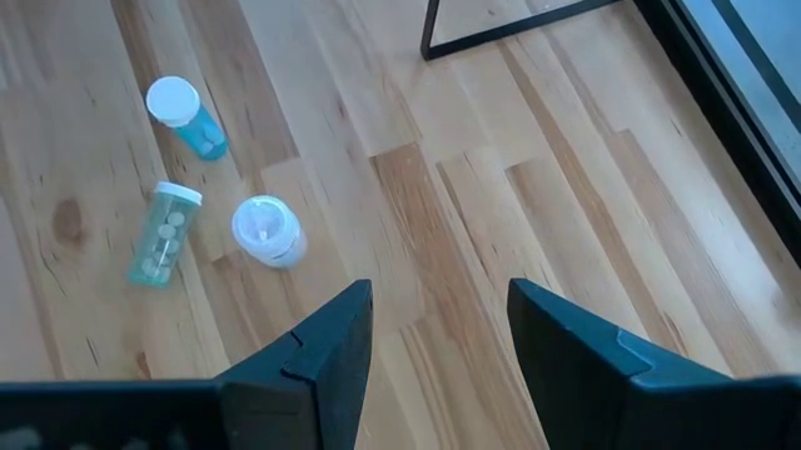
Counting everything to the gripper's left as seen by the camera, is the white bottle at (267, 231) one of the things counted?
Yes
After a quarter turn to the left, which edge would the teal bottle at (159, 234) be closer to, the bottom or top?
Bottom
